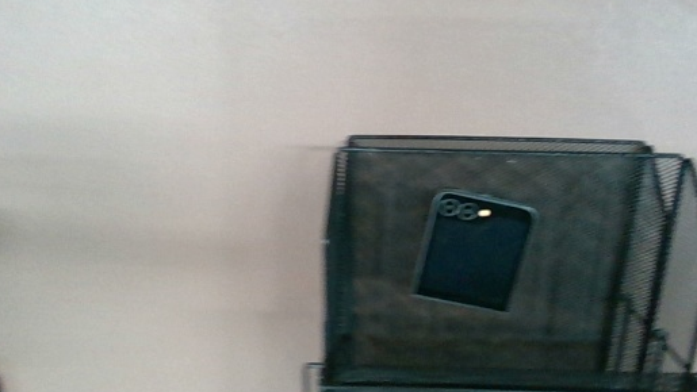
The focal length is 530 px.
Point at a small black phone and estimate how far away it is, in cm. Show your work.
Position in the image: (477, 234)
Edge pixels: (462, 303), (487, 196)
Apparent size = √((487 - 462)² + (303 - 196)²) = 110 px
Physical size ≈ 8.1 cm
Distance from the camera = focal length · physical size / apparent size = 530 · 8.1 / 110 = 39.0 cm
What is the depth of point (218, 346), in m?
0.506
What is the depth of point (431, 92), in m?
0.418
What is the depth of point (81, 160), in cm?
45.5
